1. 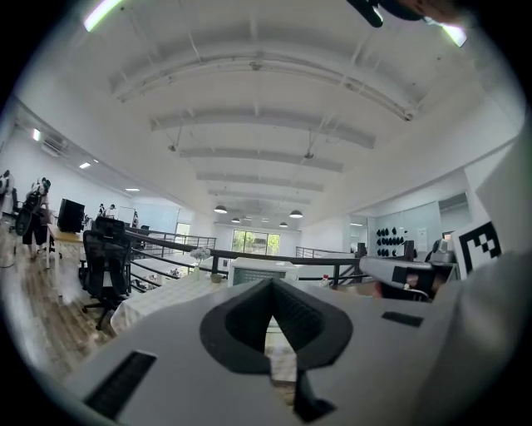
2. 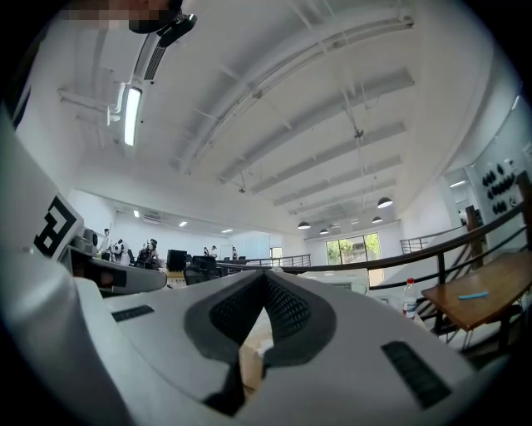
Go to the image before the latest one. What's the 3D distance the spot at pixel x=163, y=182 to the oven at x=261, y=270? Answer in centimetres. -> 455
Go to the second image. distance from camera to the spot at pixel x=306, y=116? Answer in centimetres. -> 217
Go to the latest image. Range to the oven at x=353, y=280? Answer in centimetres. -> 47
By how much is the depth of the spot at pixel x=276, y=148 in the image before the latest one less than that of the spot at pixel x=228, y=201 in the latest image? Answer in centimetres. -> 104
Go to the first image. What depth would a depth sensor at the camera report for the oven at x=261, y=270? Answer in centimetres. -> 73
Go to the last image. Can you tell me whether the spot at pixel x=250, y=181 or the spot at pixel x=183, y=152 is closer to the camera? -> spot at pixel x=183, y=152
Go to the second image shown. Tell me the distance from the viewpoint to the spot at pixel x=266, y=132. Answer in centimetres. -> 257
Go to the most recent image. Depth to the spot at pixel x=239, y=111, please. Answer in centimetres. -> 180
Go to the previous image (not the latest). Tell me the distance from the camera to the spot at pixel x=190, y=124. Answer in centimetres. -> 222
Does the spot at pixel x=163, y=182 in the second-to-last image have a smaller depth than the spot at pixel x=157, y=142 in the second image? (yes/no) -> no
